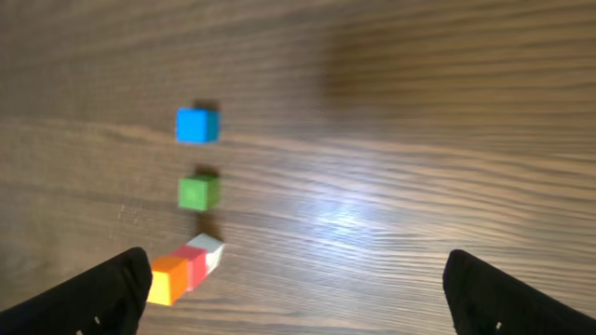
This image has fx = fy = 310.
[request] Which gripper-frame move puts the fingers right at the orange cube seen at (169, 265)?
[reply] left by 10.4 cm, down by 10.7 cm and forward by 10.2 cm
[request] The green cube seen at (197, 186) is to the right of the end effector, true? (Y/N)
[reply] N
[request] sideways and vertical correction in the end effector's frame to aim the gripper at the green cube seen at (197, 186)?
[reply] left by 9.2 cm and down by 6.9 cm
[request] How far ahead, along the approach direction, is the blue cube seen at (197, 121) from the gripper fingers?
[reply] 18.2 cm
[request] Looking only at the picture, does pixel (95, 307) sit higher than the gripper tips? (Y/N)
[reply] N
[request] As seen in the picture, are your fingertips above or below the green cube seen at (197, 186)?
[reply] below
